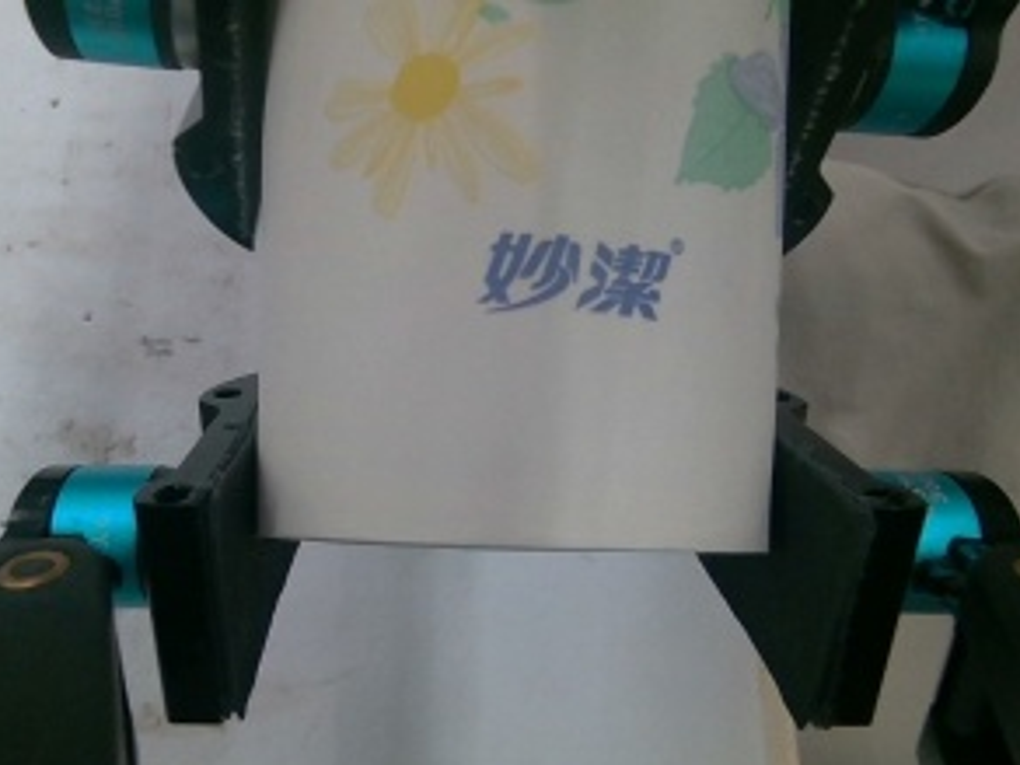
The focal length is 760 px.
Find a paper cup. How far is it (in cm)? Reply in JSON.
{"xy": [522, 232], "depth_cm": 5.6}
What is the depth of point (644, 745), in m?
0.194
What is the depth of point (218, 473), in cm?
6.9
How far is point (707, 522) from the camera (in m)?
0.060
